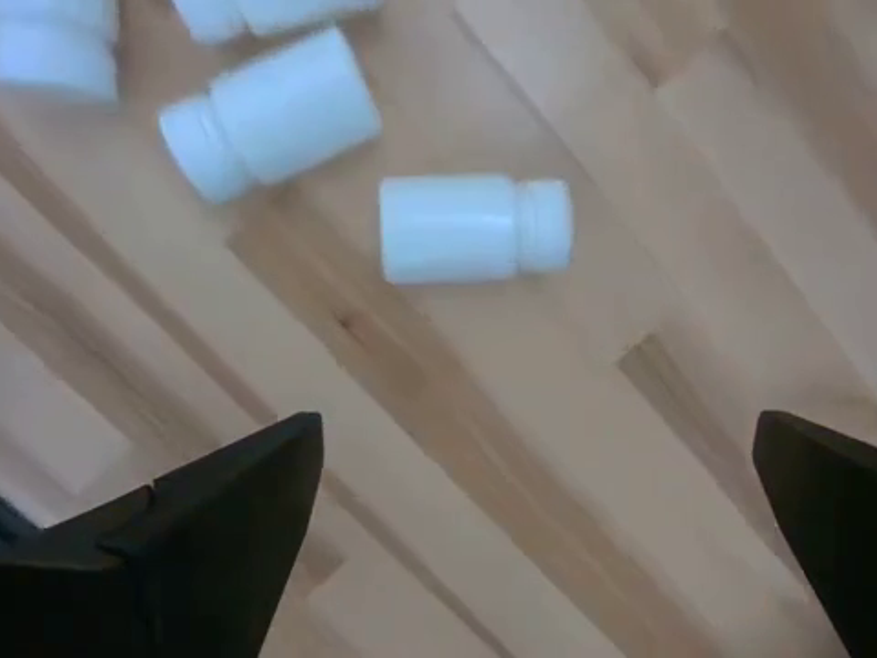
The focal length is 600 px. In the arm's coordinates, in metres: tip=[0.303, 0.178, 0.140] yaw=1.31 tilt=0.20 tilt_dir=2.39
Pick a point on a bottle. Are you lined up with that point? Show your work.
Bottle: pixel (475, 229)
Going straight down, the gripper lands at: (476, 311)
Gap right in the image ≈ -0.003 m
Gap up in the image ≈ 0.035 m
Image right, in the arm's axes = (cos(yaw), sin(yaw)) = (cos(1.31), sin(1.31)) = (0.258, 0.966)
Image up, in the arm's axes = (-sin(yaw), cos(yaw)) = (-0.966, 0.258)
Move = gap right × image right + gap up × image up = -0.003 × (0.258, 0.966) + 0.035 × (-0.966, 0.258) = (-0.035, 0.006) m
Goal = tip + move = (0.303, 0.178) + (-0.035, 0.006) = (0.268, 0.184) m
Length of the move = √((-0.035)² + 0.006²) = 0.036 m
Lined up (within 0.02 m)? 0.036 ≥ 0.02, so no
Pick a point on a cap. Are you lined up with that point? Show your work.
Cap: pixel (203, 154)
Going straight down, the gripper lands at: (476, 311)
Gap right in the image ≈ -0.096 m
Gap up in the image ≈ 0.061 m
Image right, in the arm's axes = (cos(yaw), sin(yaw)) = (cos(1.31), sin(1.31)) = (0.258, 0.966)
Image up, in the arm's axes = (-sin(yaw), cos(yaw)) = (-0.966, 0.258)
Move = gap right × image right + gap up × image up = -0.096 × (0.258, 0.966) + 0.061 × (-0.966, 0.258) = (-0.084, -0.077) m
Goal = tip + move = (0.303, 0.178) + (-0.084, -0.077) = (0.219, 0.101) m
Length of the move = √((-0.084)² + (-0.077)²) = 0.114 m
Lined up (within 0.02 m)? 0.114 ≥ 0.02, so no
